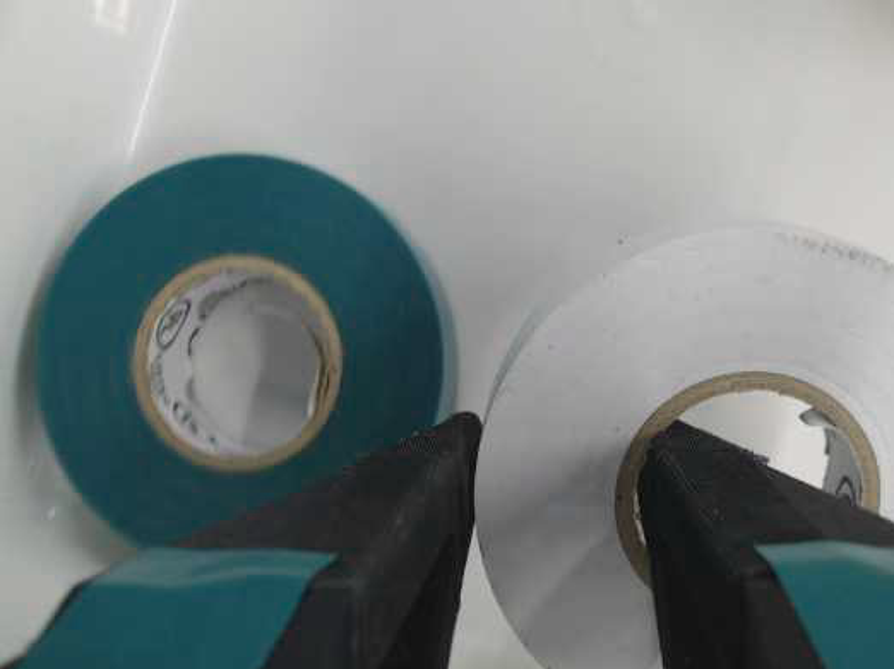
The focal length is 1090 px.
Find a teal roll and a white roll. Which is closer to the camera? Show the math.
Teal roll: pixel (271, 209), depth: about 18.6 cm
White roll: pixel (793, 303), depth: about 12.4 cm
Comparison: 12.4 < 18.6
Closer: white roll
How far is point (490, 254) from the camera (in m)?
0.203
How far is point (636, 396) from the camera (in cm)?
12.7
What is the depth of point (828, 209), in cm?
20.0
